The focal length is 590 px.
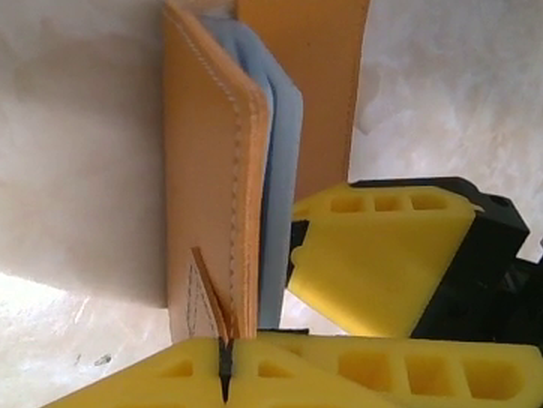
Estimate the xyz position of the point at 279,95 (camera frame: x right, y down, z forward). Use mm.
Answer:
(2, -22, 120)

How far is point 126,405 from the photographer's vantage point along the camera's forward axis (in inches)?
2.83

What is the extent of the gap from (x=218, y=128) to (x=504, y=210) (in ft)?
0.341

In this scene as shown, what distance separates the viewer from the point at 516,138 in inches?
14.56

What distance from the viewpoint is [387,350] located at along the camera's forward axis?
120 mm

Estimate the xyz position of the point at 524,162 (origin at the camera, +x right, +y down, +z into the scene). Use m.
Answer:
(0.163, -0.027, 0.395)

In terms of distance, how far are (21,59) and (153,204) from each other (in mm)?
61

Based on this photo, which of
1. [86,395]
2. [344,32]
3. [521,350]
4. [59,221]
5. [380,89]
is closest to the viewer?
[86,395]

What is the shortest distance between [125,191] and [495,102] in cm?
23.7

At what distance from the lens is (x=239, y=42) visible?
0.135 m

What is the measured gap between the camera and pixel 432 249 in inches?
6.86

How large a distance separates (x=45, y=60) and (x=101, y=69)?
1.5 centimetres

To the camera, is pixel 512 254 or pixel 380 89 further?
pixel 380 89

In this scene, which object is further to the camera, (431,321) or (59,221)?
(431,321)

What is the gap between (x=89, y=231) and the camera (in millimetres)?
160

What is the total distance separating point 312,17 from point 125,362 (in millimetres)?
127

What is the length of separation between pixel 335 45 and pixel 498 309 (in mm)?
100

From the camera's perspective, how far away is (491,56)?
302 millimetres

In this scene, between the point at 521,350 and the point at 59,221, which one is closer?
the point at 521,350

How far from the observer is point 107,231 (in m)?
0.165

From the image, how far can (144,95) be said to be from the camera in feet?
0.513

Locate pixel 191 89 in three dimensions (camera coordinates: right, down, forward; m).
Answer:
(-0.018, -0.025, 0.128)

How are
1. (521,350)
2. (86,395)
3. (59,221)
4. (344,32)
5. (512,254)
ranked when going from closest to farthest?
(86,395)
(521,350)
(59,221)
(512,254)
(344,32)
